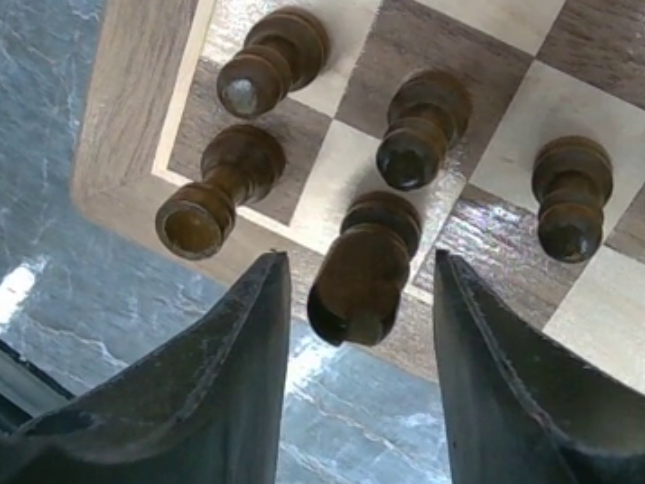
* **pixel (488, 136) distance from lens:** 0.152 m
* **pixel (338, 354) distance from lens:** 0.227 m
* **pixel (535, 407) distance from lens:** 0.077 m
* **pixel (638, 237) distance from lens:** 0.154 m
* **pixel (597, 297) distance from lens:** 0.164 m
* **pixel (140, 156) distance from lens:** 0.178 m
